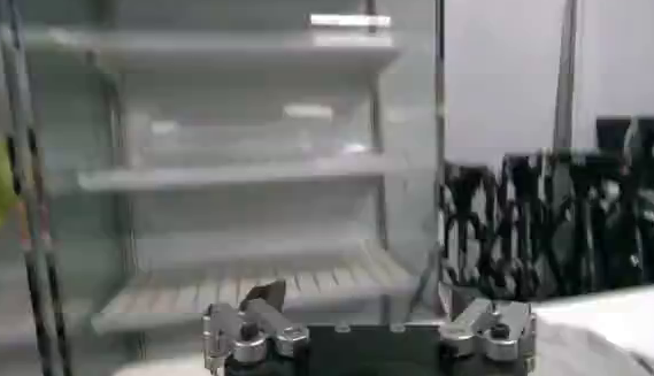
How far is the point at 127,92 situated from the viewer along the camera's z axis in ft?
4.263

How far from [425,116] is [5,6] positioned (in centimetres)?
97.0

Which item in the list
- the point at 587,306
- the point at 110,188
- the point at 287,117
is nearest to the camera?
the point at 587,306

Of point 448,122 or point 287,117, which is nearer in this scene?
point 287,117

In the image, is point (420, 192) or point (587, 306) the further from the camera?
point (420, 192)

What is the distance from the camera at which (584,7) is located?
1.845 metres

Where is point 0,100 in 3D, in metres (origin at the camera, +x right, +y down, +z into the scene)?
(-0.680, -0.181, 0.815)

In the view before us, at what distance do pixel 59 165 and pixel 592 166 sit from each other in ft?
5.541

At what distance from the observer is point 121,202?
50.32 inches

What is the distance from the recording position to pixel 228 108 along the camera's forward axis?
4.499 feet

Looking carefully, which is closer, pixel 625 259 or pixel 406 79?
pixel 406 79

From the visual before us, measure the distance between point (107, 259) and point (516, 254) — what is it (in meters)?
1.403

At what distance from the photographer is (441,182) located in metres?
1.009

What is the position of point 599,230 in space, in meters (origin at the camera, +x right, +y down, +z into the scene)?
(1.061, 0.165, 1.424)

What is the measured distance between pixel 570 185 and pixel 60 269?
1.706 metres

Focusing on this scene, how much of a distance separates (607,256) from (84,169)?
1782 millimetres

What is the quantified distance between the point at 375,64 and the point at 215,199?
73.4 cm

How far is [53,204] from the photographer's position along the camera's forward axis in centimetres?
87.1

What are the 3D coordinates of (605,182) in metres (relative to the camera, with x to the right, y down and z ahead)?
(1.068, -0.022, 1.407)

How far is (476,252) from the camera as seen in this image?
1.271 meters

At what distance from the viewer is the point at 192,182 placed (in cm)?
99.6

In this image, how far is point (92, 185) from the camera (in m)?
0.957

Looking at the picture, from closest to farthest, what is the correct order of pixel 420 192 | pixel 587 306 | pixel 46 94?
pixel 587 306 < pixel 46 94 < pixel 420 192
